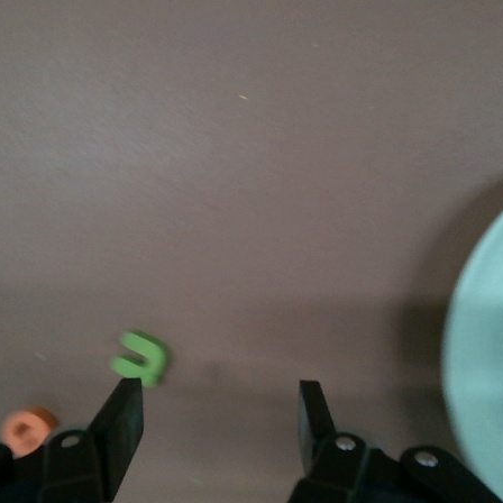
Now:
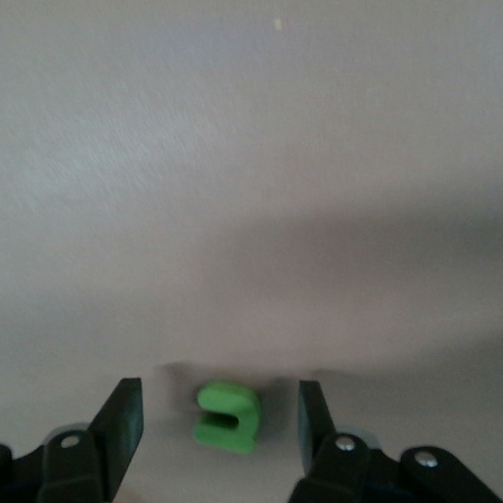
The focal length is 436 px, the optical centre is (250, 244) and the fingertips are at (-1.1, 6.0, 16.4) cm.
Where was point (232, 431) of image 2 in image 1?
[142, 367]
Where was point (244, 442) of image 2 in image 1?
[150, 377]
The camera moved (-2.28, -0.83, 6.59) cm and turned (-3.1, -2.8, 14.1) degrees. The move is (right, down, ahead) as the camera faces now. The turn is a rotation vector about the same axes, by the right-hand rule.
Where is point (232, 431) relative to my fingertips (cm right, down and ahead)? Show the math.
In image 1: (142, 367)
Lens distortion: small
Corrected for the turn = (142, 367) rotated by (3.1, 2.8, -14.1) degrees = (195, 360)
Shift in y = 360 - 431 = -71 px
Pixels from centre = 360 - 244 = 116 px
Depth = (focal length × move down - pixels from centre × move ahead) / shift = (436 × (-0.83) - 116 × 6.59) / (-71) = (-361.88 - 764.44) / (-71) = -1126.32 / (-71) = 15.9 cm
Right of the camera = (x - centre x) × depth / focal length = (232 - 250) × 15.9 / 436 = -0.7 cm
Down from the camera = (y - centre y) × depth / focal length = (431 - 244) × 15.9 / 436 = 6.8 cm
Offset = (right, down, depth) - fingertips = (-0.7, 6.8, 15.9) - (-1.1, 6.0, 16.4) = (0.4, 0.8, -0.5) cm
Between the fingers? yes
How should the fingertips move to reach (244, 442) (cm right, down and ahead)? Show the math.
In image 1: (150, 377)
Lens distortion: small
Corrected for the turn = (150, 377) rotated by (3.1, 2.8, -14.1) degrees = (205, 368)
Shift in y = 368 - 442 = -74 px
Pixels from centre = 368 - 244 = 124 px
Depth = (focal length × move down - pixels from centre × move ahead) / shift = (436 × (-0.83) - 124 × 6.59) / (-74) = (-361.88 - 817.16) / (-74) = -1179.04 / (-74) = 15.9 cm
Right of the camera = (x - centre x) × depth / focal length = (244 - 250) × 15.9 / 436 = -0.2 cm
Down from the camera = (y - centre y) × depth / focal length = (442 - 244) × 15.9 / 436 = 7.2 cm
Offset = (right, down, depth) - fingertips = (-0.2, 7.2, 15.9) - (-1.1, 6.0, 16.4) = (0.9, 1.2, -0.5) cm
Between the fingers? maybe
